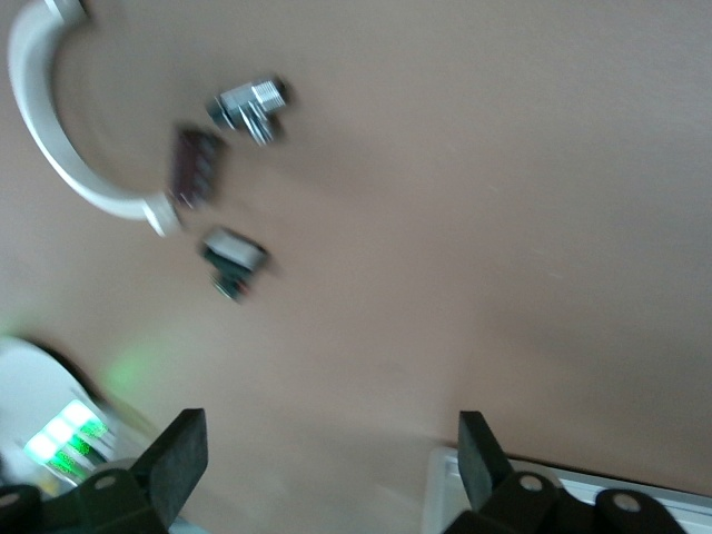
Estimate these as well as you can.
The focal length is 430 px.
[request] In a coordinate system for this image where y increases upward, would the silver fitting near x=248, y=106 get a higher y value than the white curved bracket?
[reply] no
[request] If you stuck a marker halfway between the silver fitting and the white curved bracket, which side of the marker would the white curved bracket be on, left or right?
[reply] left
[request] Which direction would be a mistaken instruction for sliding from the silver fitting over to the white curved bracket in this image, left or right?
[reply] right
